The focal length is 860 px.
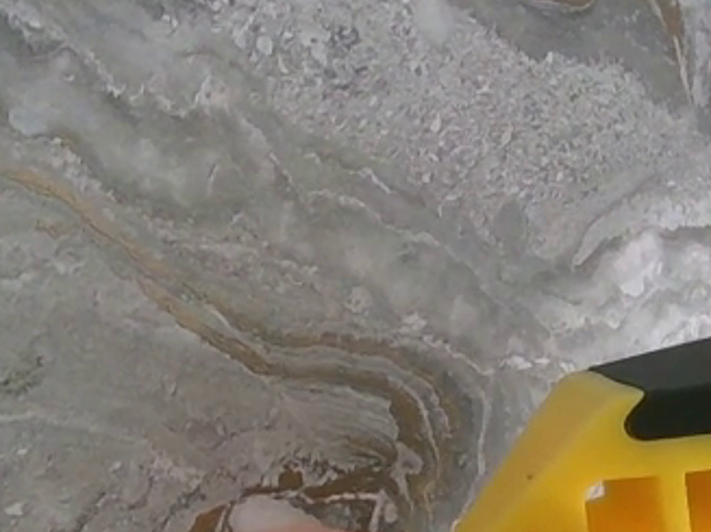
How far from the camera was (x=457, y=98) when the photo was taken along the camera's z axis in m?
0.212

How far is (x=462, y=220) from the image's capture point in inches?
8.23

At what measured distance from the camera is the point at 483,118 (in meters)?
0.216

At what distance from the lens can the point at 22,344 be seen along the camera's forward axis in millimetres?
155

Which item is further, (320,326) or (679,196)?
(679,196)

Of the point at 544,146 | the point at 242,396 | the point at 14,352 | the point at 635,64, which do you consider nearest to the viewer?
the point at 14,352

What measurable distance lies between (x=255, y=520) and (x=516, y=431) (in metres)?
0.072

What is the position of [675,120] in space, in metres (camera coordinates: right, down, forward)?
(0.100, -0.046, 0.258)

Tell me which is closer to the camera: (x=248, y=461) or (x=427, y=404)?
(x=248, y=461)

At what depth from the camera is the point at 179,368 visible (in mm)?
168

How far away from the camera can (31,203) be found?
158mm

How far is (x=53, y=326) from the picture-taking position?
157 millimetres

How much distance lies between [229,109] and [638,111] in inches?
5.15

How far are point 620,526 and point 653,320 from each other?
14.6cm

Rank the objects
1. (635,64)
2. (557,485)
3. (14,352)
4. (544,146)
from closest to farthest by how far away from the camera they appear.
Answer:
1. (557,485)
2. (14,352)
3. (544,146)
4. (635,64)

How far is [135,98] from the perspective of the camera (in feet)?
0.558

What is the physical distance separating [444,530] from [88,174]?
10.9cm

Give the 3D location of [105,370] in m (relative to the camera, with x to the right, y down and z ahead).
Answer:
(-0.045, 0.019, 0.161)

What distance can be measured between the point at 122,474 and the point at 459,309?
8.6 cm

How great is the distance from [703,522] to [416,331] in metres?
0.101

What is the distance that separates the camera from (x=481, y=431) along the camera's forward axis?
0.671 feet

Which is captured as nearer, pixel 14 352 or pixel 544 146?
pixel 14 352

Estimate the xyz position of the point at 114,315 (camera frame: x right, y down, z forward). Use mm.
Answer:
(-44, 9, 163)
